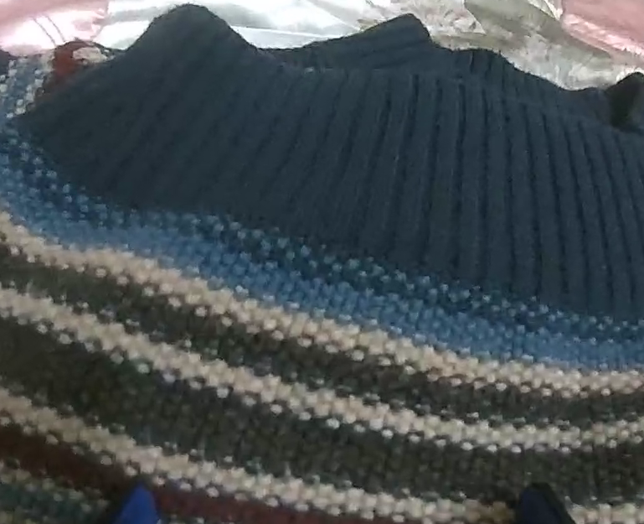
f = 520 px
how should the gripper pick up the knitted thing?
pinch a fold of the fabric gently and lift slowly so the yarn doesn't snag.
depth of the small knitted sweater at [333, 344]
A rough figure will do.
13 centimetres
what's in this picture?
a close-up of a striped knit garment with a dark ribbed section, lying in front of some shiny pinkish and silvery material, with two gripper tips at the bottom edge.
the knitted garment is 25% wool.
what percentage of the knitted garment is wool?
25%
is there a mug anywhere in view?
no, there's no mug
